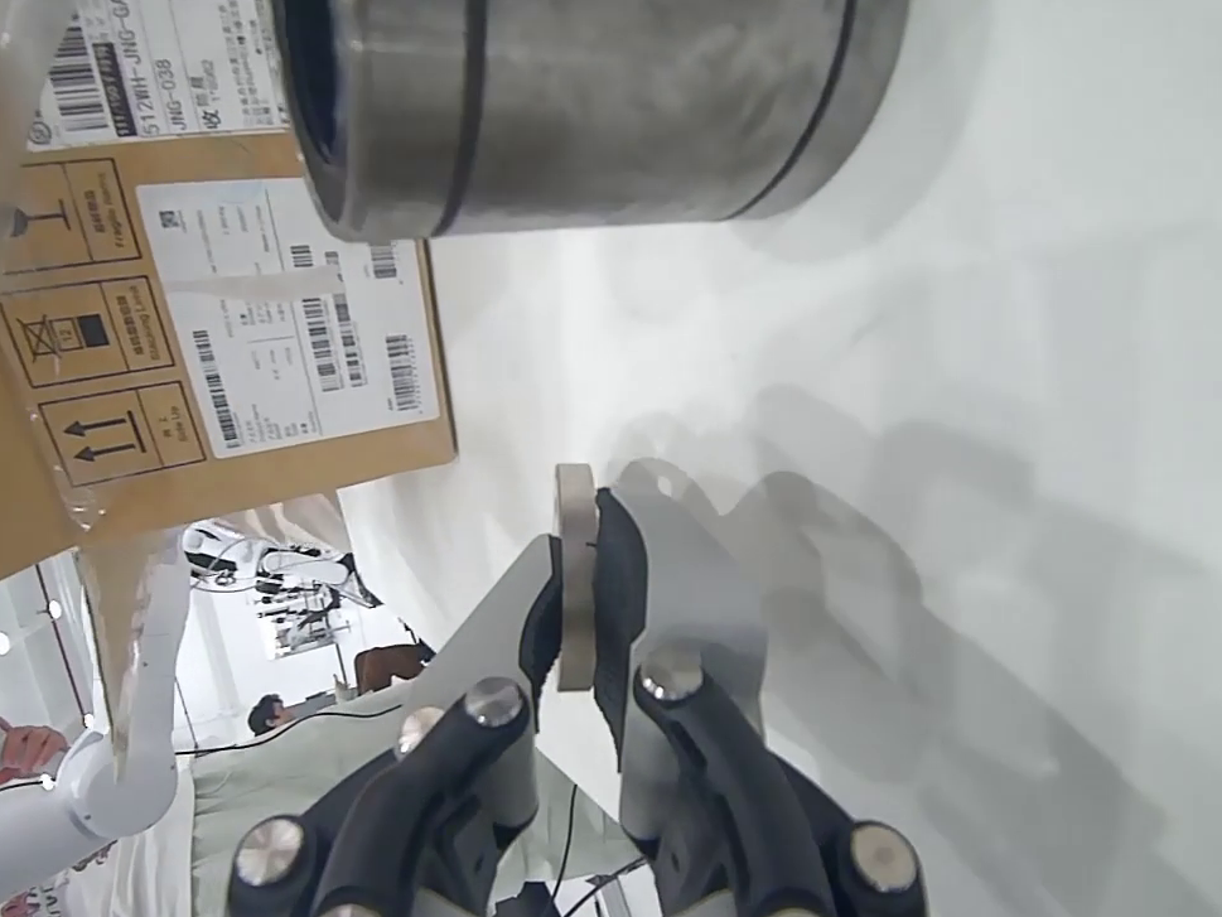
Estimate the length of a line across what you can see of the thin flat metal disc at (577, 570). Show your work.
Physical size ≈ 4.6 cm
Edge pixels: (576, 464), (580, 691)
Size in pixels = √((580 - 576)² + (691 - 464)²) = 227 px
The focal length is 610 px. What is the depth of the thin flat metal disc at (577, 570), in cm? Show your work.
Depth = focal length × physical size / size in pixels = 610 × 4.6 / 227 = 12.4 cm
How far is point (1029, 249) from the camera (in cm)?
6.9
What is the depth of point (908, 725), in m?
0.108
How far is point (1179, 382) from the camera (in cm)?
6.0
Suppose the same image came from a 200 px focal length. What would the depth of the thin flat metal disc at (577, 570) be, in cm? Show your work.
Depth = focal length × physical size / size in pixels = 200 × 4.6 / 227 = 4.1 cm
